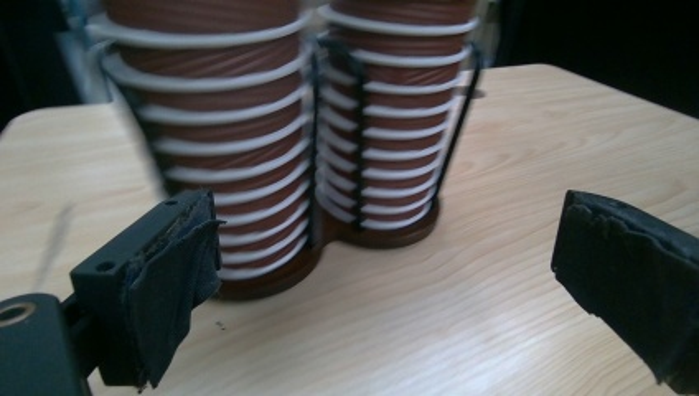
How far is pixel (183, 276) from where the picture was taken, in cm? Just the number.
7
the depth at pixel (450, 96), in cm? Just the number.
21
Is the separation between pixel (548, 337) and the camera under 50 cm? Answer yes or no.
Yes
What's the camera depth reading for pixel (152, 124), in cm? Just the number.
15
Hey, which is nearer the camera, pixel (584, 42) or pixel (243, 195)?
pixel (243, 195)
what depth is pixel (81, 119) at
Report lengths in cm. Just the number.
39
